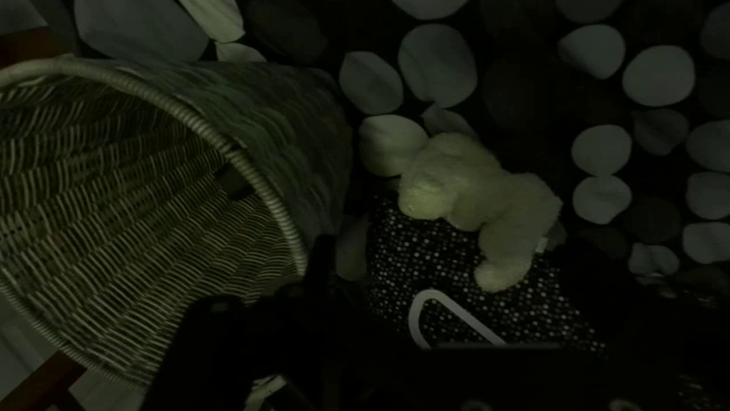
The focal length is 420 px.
For the surface at (4, 256) and the surface at (130, 279), whose distance to the camera is larger?
A. the surface at (130, 279)
B. the surface at (4, 256)
Answer: A.
The surface at (127, 112) and the surface at (136, 31): which is further from the camera?
A. the surface at (136, 31)
B. the surface at (127, 112)
Answer: A.
camera to the cream plush toy located at (479, 199) distance pls
A. 278 centimetres
B. 78 centimetres
C. 148 centimetres
D. 42 centimetres
Answer: D.
I need to know if the surface at (581, 60) is closer than 30 centimetres to the camera.
A. Yes
B. No
Answer: B.
What is the depth value of the surface at (365, 297)?
A. 116 centimetres
B. 82 centimetres
C. 58 centimetres
Answer: C.
distance camera the surface at (101, 228)
A. 22 centimetres
B. 7 centimetres
C. 41 centimetres
D. 12 centimetres
Answer: C.
